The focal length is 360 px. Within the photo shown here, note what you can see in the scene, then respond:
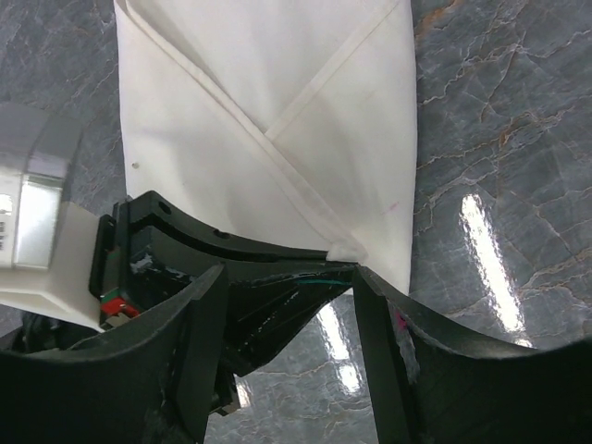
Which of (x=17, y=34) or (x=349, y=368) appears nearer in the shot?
(x=349, y=368)

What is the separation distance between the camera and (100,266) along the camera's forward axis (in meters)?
0.138

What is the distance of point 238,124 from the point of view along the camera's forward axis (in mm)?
279

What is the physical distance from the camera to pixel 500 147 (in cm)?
22.0

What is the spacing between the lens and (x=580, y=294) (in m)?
0.213

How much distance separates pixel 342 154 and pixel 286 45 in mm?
89

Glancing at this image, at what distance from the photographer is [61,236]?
129mm

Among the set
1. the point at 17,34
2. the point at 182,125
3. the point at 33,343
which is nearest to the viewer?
the point at 33,343

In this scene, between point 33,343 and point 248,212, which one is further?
point 248,212

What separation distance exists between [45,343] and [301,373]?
187 mm

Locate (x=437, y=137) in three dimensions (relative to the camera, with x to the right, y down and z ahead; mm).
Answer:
(93, -55, 232)

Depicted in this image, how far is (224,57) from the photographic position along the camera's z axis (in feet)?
0.913

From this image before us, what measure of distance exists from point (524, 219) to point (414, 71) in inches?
4.50

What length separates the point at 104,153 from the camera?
1.093ft

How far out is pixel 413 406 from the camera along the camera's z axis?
0.076m

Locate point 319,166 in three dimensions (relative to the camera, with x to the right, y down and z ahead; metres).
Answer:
(0.018, -0.040, 0.261)

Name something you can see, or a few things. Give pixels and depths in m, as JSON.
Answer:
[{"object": "white-and-grey box", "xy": [37, 232], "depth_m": 0.111}]

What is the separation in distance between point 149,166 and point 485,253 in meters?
0.266
